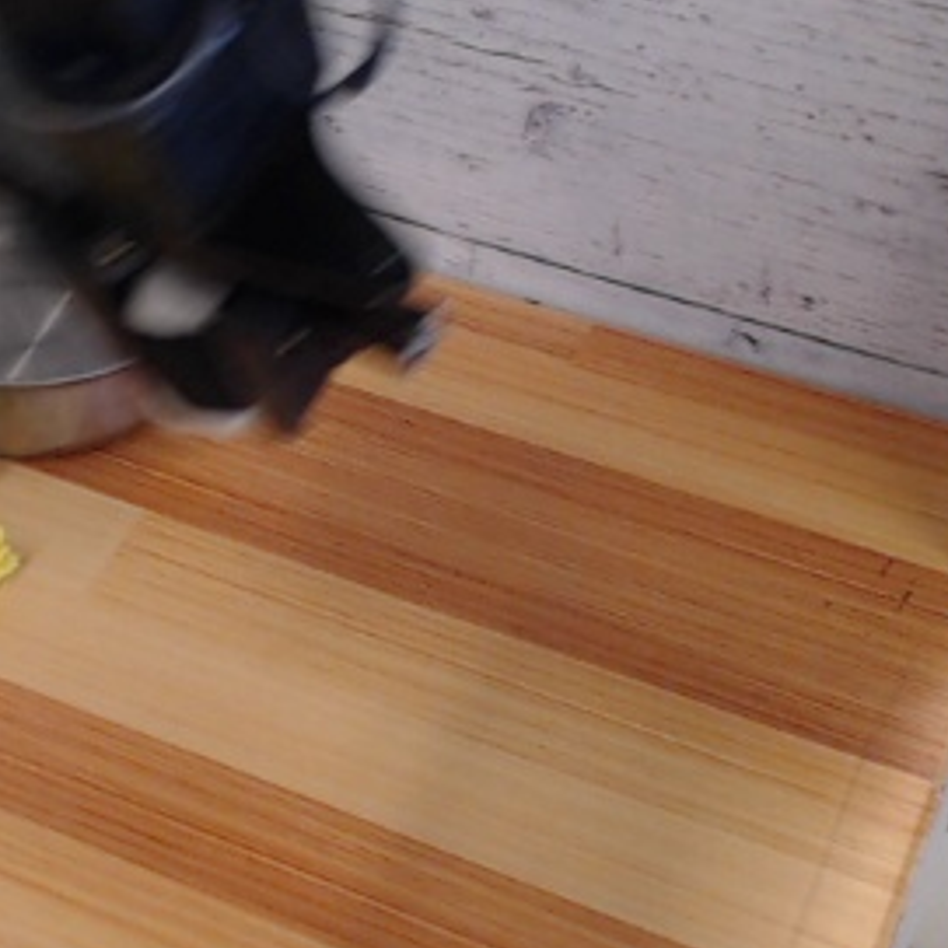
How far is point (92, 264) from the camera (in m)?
0.410
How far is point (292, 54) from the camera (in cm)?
37.8
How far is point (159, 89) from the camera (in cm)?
33.8
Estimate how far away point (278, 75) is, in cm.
37.7
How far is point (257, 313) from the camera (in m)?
0.384
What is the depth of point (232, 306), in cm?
39.0
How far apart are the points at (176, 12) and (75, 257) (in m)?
0.075
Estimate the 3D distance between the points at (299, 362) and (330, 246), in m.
0.033
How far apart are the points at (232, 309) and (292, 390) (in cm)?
2.4
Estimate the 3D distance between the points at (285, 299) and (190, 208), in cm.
2.6
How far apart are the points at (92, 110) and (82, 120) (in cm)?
0.3
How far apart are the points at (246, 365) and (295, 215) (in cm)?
4.0
